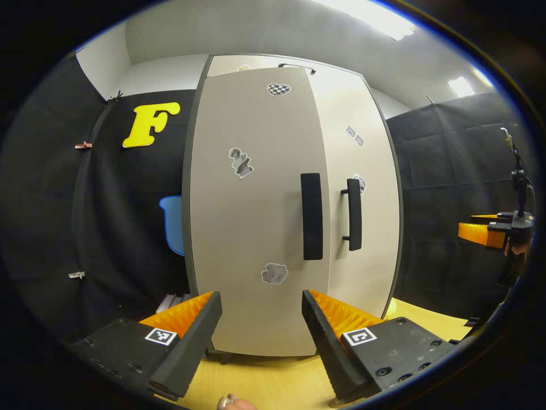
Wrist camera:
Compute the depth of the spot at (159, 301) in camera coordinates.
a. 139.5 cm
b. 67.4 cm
b
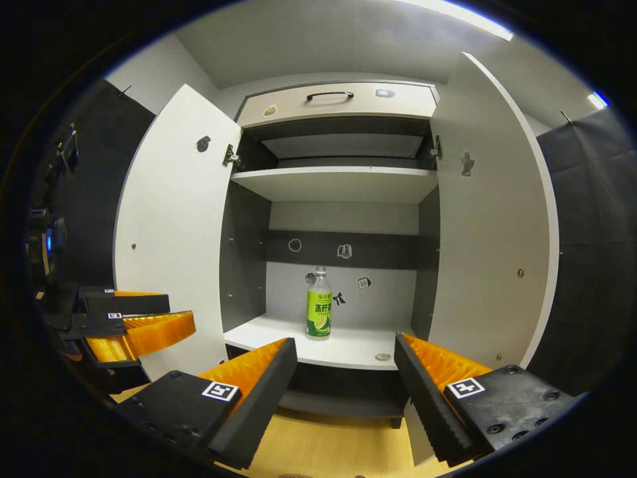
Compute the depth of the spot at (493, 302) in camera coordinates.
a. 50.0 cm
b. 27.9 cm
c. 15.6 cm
c
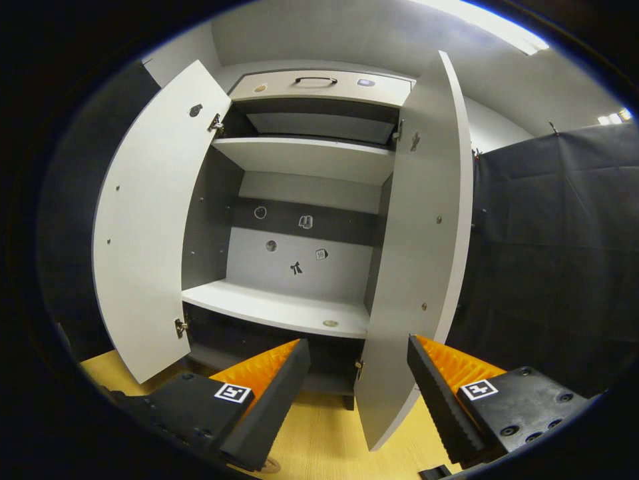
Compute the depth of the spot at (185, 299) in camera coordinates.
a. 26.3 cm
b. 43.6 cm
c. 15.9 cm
b
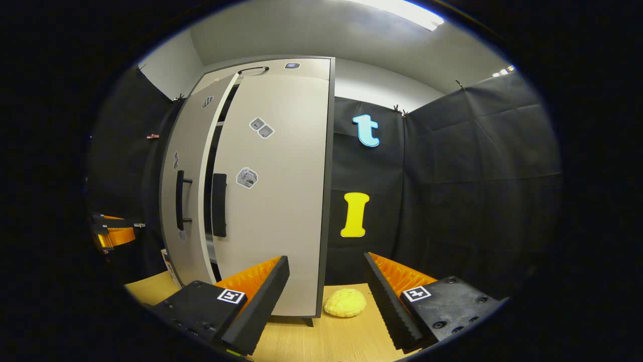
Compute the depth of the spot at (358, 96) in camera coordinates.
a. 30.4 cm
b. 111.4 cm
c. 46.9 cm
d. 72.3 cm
b
